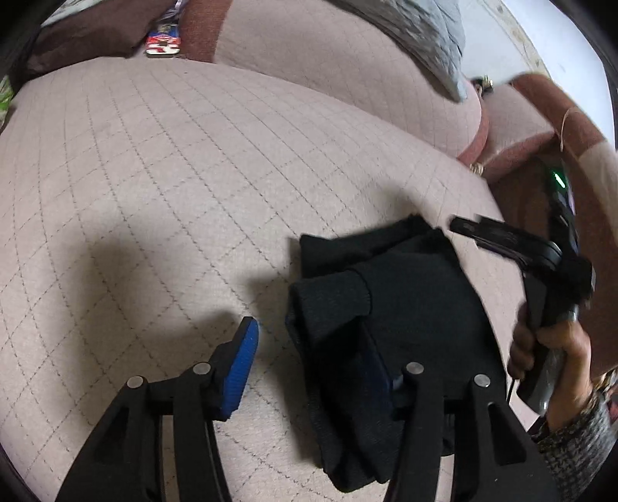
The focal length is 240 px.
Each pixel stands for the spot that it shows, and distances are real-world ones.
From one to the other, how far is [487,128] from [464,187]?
28.1 centimetres

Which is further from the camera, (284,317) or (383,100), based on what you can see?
(383,100)

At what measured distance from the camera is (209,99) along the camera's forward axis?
21.5 cm

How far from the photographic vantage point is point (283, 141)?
0.228 meters

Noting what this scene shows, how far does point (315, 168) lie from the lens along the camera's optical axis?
0.228 m

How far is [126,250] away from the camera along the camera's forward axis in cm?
12.2

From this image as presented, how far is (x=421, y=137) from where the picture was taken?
1.508 ft

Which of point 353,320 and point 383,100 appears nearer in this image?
point 353,320

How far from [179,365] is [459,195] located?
488 mm

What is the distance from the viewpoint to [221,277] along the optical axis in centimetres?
14.5

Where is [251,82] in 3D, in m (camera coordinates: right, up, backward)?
(-0.082, 0.259, -0.270)

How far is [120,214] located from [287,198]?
0.135 meters

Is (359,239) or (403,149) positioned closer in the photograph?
(359,239)

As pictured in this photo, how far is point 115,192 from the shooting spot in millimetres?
130

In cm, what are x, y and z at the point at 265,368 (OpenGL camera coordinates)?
(-2.5, -6.6, -13.3)

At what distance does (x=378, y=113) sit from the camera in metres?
0.412

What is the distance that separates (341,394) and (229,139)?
8.93 inches
